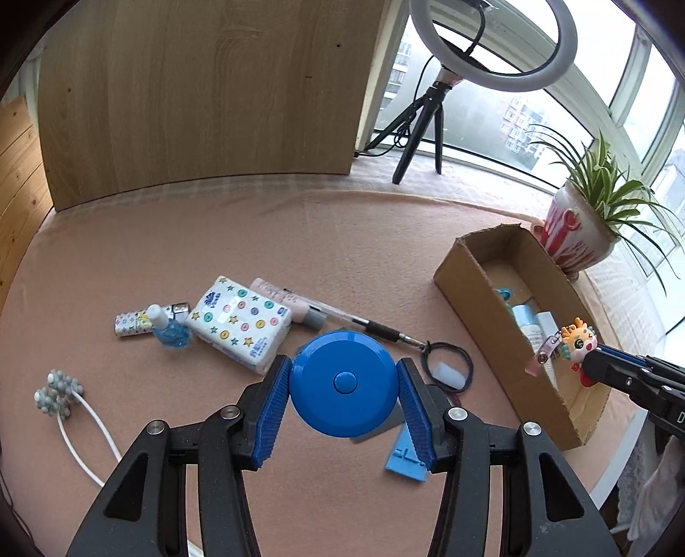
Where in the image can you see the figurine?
[578, 343]

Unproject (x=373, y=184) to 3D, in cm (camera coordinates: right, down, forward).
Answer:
(4.7, -17.2, 39.7)

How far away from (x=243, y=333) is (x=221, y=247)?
125 mm

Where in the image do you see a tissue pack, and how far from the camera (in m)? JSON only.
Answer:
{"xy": [240, 324], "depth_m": 0.193}

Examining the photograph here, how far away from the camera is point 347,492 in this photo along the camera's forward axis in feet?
0.525

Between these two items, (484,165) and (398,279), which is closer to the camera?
(398,279)

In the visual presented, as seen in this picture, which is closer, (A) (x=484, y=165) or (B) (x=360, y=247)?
(B) (x=360, y=247)

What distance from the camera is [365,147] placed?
0.469 m

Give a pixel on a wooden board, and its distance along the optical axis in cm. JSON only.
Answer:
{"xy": [201, 94], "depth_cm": 24.1}

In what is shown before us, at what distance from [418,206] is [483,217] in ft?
0.479

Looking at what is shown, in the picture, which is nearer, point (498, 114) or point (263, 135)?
point (263, 135)

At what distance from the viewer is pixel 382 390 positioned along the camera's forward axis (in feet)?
0.360

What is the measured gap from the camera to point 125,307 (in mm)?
199

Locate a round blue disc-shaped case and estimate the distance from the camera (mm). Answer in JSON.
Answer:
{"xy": [343, 381], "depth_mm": 107}

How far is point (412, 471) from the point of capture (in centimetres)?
17.4

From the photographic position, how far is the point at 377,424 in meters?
0.108

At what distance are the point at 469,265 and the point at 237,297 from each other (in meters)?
0.216

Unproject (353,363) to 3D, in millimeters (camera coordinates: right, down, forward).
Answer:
(4, 30, 112)

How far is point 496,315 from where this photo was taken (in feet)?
0.733

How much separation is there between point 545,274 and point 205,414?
0.436 meters

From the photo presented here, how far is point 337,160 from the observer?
375 millimetres
